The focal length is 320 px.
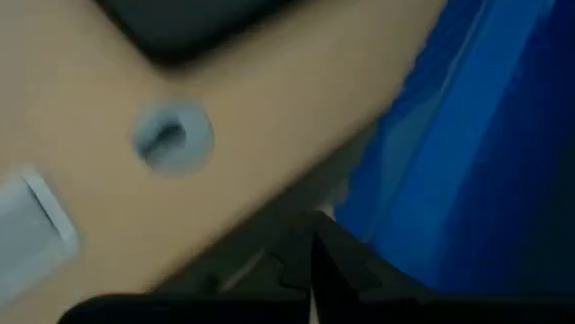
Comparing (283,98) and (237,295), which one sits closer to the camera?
(237,295)

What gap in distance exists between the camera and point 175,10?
274 mm

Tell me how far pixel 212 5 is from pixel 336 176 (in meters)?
0.19

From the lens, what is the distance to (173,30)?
272 mm

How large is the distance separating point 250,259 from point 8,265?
17.8 centimetres

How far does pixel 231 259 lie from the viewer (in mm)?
267

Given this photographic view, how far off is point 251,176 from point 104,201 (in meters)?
0.12

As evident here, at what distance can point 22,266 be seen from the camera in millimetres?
229

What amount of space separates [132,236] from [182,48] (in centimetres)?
16.2

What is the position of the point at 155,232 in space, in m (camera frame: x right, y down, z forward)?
(-0.104, 0.056, 0.251)

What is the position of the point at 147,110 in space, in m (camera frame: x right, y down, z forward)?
(-0.122, -0.045, 0.279)

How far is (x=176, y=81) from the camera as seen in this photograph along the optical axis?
291mm

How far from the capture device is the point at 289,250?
7.4 cm

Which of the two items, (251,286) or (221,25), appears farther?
(221,25)

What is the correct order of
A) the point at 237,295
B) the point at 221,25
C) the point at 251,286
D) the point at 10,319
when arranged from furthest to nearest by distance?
the point at 221,25 → the point at 10,319 → the point at 251,286 → the point at 237,295

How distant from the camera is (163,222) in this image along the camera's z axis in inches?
10.00

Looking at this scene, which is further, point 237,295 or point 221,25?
point 221,25

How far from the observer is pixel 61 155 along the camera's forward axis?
0.845 feet

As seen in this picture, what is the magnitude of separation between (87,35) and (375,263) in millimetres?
335

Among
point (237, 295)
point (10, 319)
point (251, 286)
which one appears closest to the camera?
point (237, 295)

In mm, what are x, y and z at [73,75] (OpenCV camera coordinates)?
(-189, -76, 281)

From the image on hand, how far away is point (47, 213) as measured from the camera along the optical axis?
242 millimetres

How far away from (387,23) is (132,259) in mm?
328
